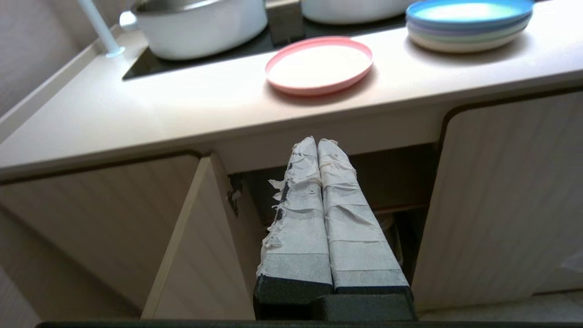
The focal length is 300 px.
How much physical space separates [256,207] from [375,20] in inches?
20.93

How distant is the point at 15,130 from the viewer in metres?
0.62

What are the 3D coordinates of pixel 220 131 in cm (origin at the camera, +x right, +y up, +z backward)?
(-11.3, 5.9, -46.3)

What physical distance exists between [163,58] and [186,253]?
55.8 centimetres

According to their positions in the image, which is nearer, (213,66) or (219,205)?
(219,205)

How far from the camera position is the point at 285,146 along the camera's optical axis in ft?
1.63

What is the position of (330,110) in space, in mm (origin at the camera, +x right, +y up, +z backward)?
(59, 89, -449)

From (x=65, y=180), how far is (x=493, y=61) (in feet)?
2.51

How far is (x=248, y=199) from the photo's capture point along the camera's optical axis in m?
0.68

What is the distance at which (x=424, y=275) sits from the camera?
0.84m

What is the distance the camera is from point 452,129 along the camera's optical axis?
485 mm

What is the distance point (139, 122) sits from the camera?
534 mm

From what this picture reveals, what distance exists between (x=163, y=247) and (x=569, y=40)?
2.864 feet

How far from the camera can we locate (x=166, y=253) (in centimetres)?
34.4

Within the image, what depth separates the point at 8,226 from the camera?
1.991 feet

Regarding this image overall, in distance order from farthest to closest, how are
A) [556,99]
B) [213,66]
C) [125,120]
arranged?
[213,66]
[125,120]
[556,99]

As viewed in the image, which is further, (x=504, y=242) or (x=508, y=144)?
(x=504, y=242)

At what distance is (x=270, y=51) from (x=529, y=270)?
36.74 inches

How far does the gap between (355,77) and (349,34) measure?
0.25 metres

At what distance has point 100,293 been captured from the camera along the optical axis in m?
0.81

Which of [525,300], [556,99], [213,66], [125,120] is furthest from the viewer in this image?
[525,300]

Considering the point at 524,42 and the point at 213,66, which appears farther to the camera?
the point at 213,66

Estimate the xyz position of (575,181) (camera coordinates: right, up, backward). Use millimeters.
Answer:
(569, -23, -585)
